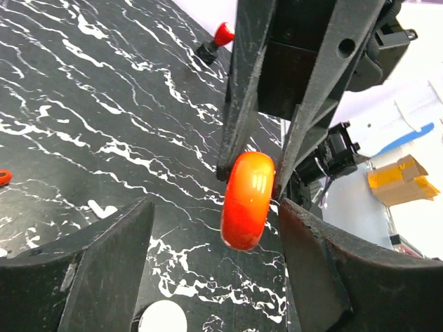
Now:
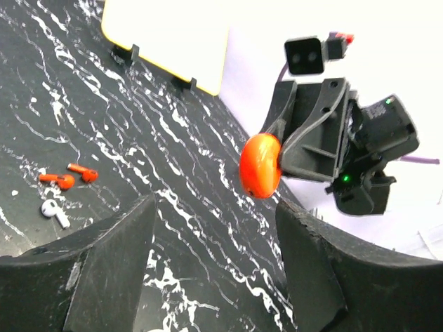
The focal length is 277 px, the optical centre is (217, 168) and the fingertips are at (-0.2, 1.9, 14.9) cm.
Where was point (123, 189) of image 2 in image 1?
[56, 168]
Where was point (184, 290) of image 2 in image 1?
[169, 245]
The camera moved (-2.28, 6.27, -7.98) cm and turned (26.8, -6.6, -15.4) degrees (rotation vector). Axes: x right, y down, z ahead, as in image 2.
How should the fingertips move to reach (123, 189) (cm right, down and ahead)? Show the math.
In image 1: (56, 168)
Lens distortion: small
Without the rotation = (56, 168) rotated by (-26.8, 6.6, 15.4) degrees = (74, 260)
Parallax in y = 260 - 189 = 71 px
Pixels from centre = 260 - 168 = 92 px
Depth = (focal length × move down - pixels from centre × move ahead) / parallax = (277 × 6.27 - 92 × (-7.98)) / 71 = (1736.79 - (-734.16)) / 71 = 2470.95 / 71 = 34.8 cm
Right of the camera = (x - centre x) × depth / focal length = (123 - 217) × 34.8 / 277 = -11.8 cm
Down from the camera = (y - centre y) × depth / focal length = (189 - 168) × 34.8 / 277 = 2.6 cm
From the fingertips = (right, down, depth) - fingertips = (-11.8, 2.6, 34.8) - (-0.2, 1.9, 14.9) = (-11.6, 0.7, 19.9) cm
Is that point where the fingertips would close? no
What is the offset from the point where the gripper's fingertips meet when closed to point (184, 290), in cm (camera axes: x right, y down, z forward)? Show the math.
In image 1: (169, 245)
Lens distortion: small
Without the rotation = (169, 245) rotated by (-26.8, 6.6, 15.4) degrees = (149, 397)
Parallax in y = 397 - 290 = 107 px
Pixels from centre = 397 - 168 = 229 px
Depth = (focal length × move down - pixels from centre × move ahead) / parallax = (277 × 6.27 - 229 × (-7.98)) / 107 = (1736.79 - (-1827.42)) / 107 = 3564.21 / 107 = 33.3 cm
Right of the camera ≈ -4.0 cm
Down from the camera ≈ 14.9 cm
From the fingertips = (right, down, depth) - fingertips = (-4.0, 14.9, 33.3) - (-0.2, 1.9, 14.9) = (-3.8, 13.0, 18.4) cm
Is that point where the fingertips would close? no
